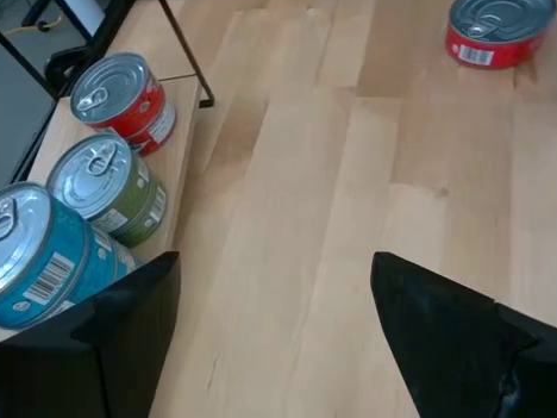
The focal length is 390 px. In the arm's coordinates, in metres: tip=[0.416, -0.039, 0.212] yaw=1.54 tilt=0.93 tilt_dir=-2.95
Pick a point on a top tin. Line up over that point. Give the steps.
Top tin: at (498, 17)
Going straight down, the gripper lands at: (332, 378)
Offset right in the image ≈ 0.197 m
Offset up in the image ≈ 0.300 m
Image right, in the arm's axes = (cos(yaw), sin(yaw)) = (cos(1.54), sin(1.54)) = (0.031, 1.000)
Image up, in the arm's axes = (-sin(yaw), cos(yaw)) = (-1.000, 0.031)
Move = offset right × image right + offset up × image up = 0.197 × (0.031, 1.000) + 0.300 × (-1.000, 0.031) = (-0.294, 0.206) m
New position = tip + move = (0.416, -0.039) + (-0.294, 0.206) = (0.122, 0.167) m
Length of the move = √((-0.294)² + 0.206²) = 0.359 m
Lined up before moving (within 0.02 m)? 0.359 ≥ 0.02, so no
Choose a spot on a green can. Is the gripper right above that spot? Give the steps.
Green can: at (104, 183)
Going straight down, the gripper lands at: (332, 378)
Offset right in the image ≈ -0.154 m
Offset up in the image ≈ 0.136 m
Image right, in the arm's axes = (cos(yaw), sin(yaw)) = (cos(1.54), sin(1.54)) = (0.031, 1.000)
Image up, in the arm's axes = (-sin(yaw), cos(yaw)) = (-1.000, 0.031)
Move = offset right × image right + offset up × image up = -0.154 × (0.031, 1.000) + 0.136 × (-1.000, 0.031) = (-0.141, -0.150) m
New position = tip + move = (0.416, -0.039) + (-0.141, -0.150) = (0.275, -0.189) m
Length of the move = √((-0.141)² + (-0.150)²) = 0.206 m
Lined up (within 0.02 m)? 0.206 ≥ 0.02, so no
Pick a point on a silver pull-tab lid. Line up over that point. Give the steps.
Silver pull-tab lid: at (2, 223)
Going straight down, the gripper lands at: (332, 378)
Offset right in the image ≈ -0.174 m
Offset up in the image ≈ 0.073 m
Image right, in the arm's axes = (cos(yaw), sin(yaw)) = (cos(1.54), sin(1.54)) = (0.031, 1.000)
Image up, in the arm's axes = (-sin(yaw), cos(yaw)) = (-1.000, 0.031)
Move = offset right × image right + offset up × image up = -0.174 × (0.031, 1.000) + 0.073 × (-1.000, 0.031) = (-0.078, -0.172) m
New position = tip + move = (0.416, -0.039) + (-0.078, -0.172) = (0.338, -0.211) m
Length of the move = √((-0.078)² + (-0.172)²) = 0.189 m
Lined up before moving (within 0.02 m)? 0.189 ≥ 0.02, so no
